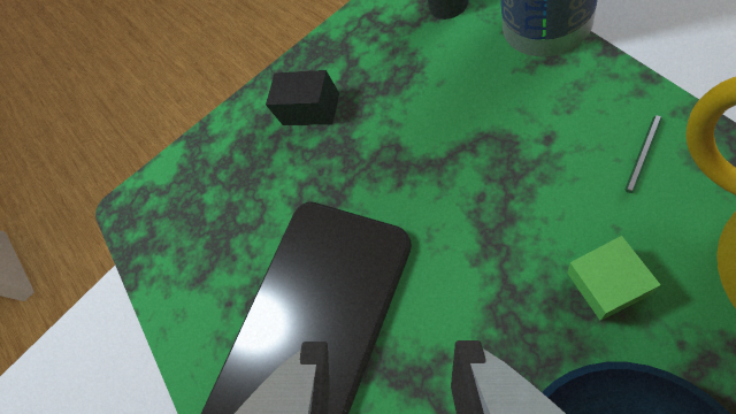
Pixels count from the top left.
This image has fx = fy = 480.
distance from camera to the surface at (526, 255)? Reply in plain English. 25.0 centimetres or so.
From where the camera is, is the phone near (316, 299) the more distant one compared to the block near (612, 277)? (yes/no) yes
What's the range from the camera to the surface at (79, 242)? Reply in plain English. Roughly 159.5 centimetres.
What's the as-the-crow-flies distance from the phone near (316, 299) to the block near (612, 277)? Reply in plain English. Best guess: 14.8 centimetres.
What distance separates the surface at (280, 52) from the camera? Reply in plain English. It's 166.8 centimetres away.
